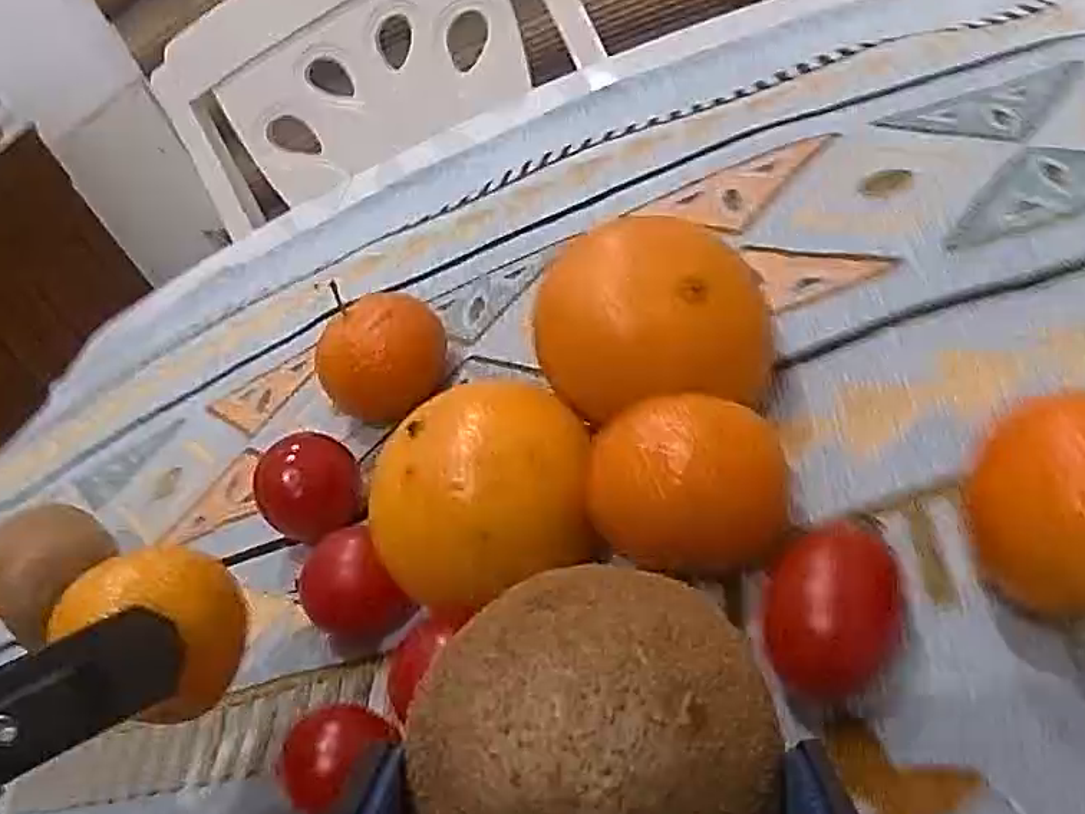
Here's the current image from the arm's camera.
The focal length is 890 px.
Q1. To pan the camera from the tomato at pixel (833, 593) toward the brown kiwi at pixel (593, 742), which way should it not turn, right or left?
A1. Right.

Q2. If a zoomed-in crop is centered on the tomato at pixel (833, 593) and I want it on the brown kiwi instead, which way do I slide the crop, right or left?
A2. Left.

